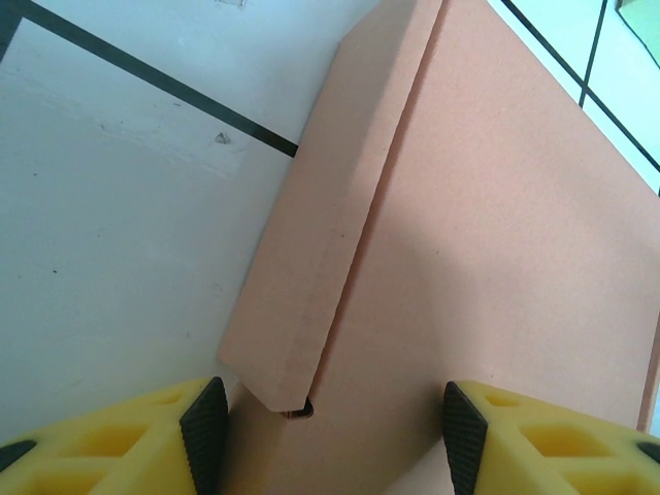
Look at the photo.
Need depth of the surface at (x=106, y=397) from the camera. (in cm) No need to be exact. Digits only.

9

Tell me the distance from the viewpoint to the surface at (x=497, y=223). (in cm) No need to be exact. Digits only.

10

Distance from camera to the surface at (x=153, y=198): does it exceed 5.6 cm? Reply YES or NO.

YES.

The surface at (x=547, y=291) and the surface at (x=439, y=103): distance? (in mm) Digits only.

63

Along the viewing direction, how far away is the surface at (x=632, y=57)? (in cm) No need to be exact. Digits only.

22

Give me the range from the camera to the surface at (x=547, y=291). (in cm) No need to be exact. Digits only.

11

